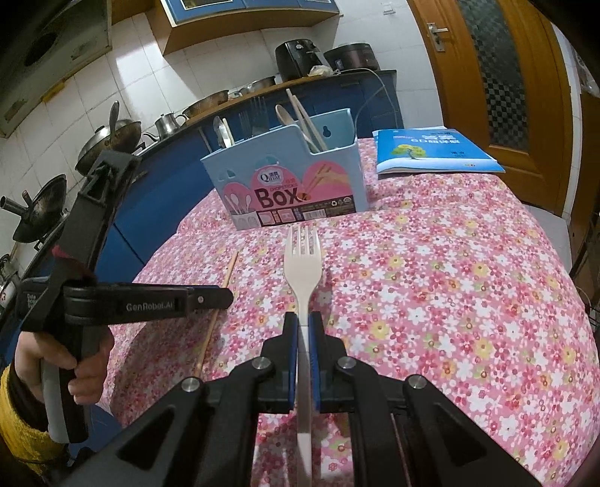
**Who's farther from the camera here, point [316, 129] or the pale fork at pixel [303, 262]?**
point [316, 129]

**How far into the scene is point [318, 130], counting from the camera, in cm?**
24.7 centimeters

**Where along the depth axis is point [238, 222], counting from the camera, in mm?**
306 millimeters

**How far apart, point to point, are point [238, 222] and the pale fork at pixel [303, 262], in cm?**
19.1 centimeters

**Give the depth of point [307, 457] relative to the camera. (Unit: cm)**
7.9 centimeters

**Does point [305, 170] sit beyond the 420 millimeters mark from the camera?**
no

